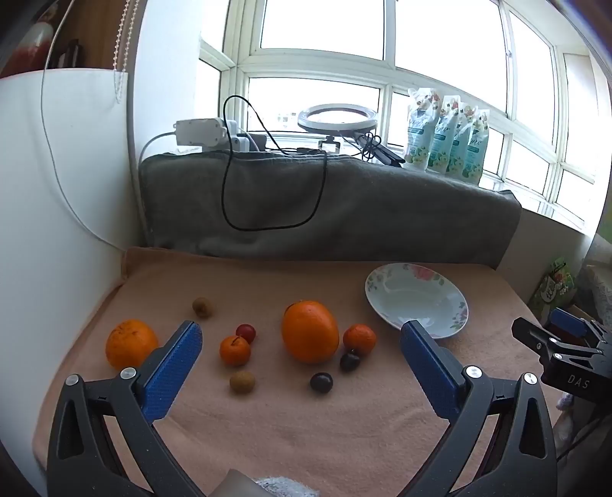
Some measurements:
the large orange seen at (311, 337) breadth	2.5 in
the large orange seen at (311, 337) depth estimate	9.5 in
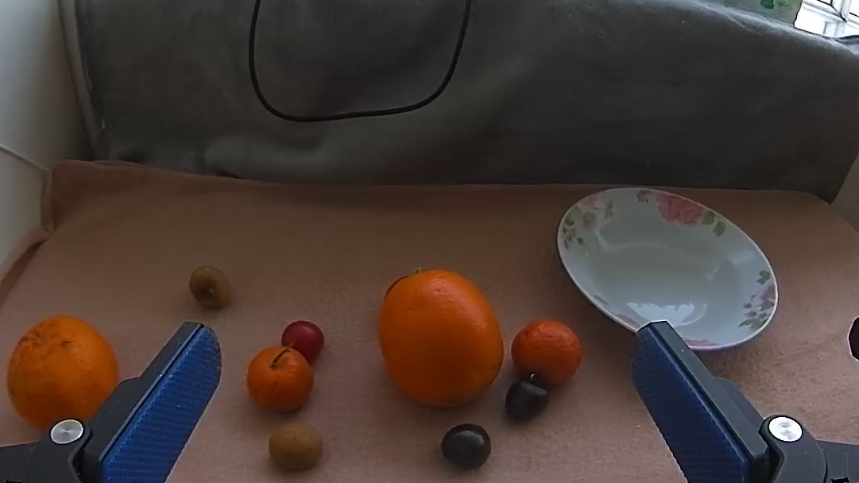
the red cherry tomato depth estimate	10.7 in
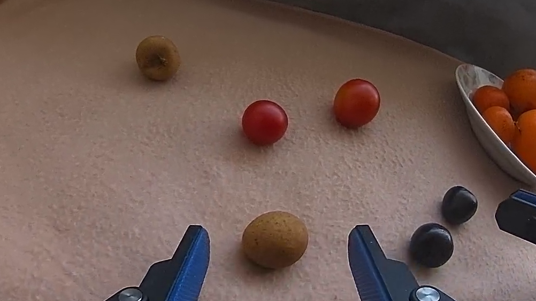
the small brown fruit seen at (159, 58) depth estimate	7.1 in
